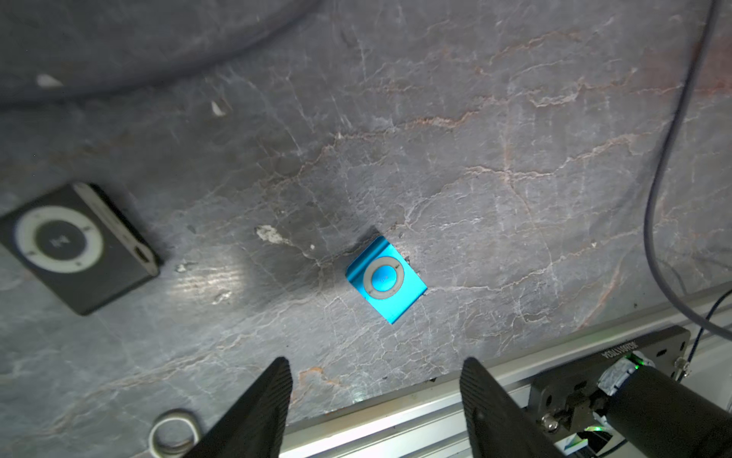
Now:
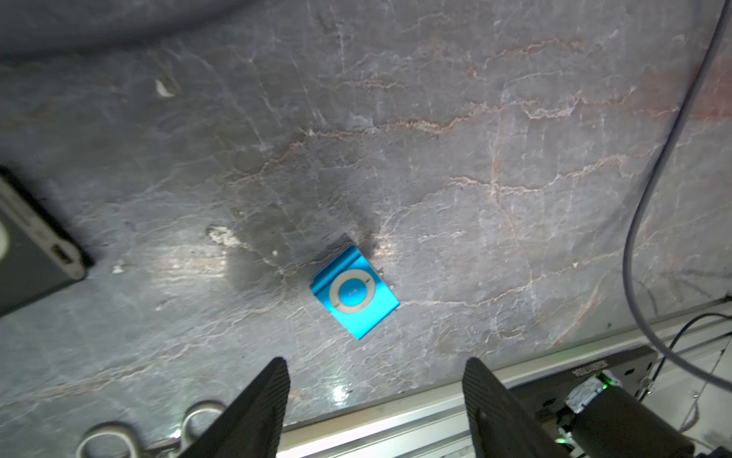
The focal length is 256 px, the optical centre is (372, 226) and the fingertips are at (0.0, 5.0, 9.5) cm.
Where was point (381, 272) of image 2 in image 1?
[408, 260]
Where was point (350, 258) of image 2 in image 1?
[380, 247]
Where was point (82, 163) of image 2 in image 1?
[154, 177]
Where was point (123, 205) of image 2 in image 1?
[186, 210]
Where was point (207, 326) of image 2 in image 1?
[256, 317]
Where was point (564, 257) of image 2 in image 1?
[581, 237]
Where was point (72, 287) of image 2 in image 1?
[146, 285]
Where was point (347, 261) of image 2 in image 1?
[377, 250]
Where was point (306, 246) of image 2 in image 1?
[340, 239]
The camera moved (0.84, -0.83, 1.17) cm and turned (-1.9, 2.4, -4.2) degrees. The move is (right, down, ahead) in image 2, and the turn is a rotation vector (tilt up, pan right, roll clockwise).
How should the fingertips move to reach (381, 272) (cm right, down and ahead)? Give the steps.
Match in image 1: (408, 260)
Lens distortion: small, but non-square pixels can throw off triangulation
Estimated depth ≈ 14.0 cm
Right of the camera = (x - centre x) · depth / focal length = (381 - 372) · 14.0 / 256 = 0.5 cm
Down from the camera = (y - centre y) · depth / focal length = (272 - 226) · 14.0 / 256 = 2.5 cm
From the fingertips = (right, down, depth) - fingertips = (0.5, 2.5, 14.0) - (0.0, 5.0, 9.5) = (0.5, -2.5, 4.5) cm
Would closing now pinch that exact spot? no
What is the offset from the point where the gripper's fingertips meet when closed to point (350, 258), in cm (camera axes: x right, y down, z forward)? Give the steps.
Match in image 1: (380, 247)
Lens distortion: small
Without the rotation = (380, 247) rotated by (1.9, -2.4, 4.2) degrees = (368, 239)
Disparity in y = 239 - 258 = -19 px
Pixels from centre = 239 - 226 = 13 px
Depth = (focal length · move down - pixels from centre · move ahead) / disparity = (256 · (-0.83) - 13 · 1.17) / (-19) = (-212.48 - 15.21) / (-19) = -227.69 / (-19) = 12.0 cm
Right of the camera = (x - centre x) · depth / focal length = (350 - 372) · 12.0 / 256 = -1.0 cm
Down from the camera = (y - centre y) · depth / focal length = (258 - 226) · 12.0 / 256 = 1.5 cm
From the fingertips = (right, down, depth) - fingertips = (-1.0, 1.5, 12.0) - (0.0, 5.0, 9.5) = (-1.0, -3.5, 2.5) cm
Would closing now pinch that exact spot? no
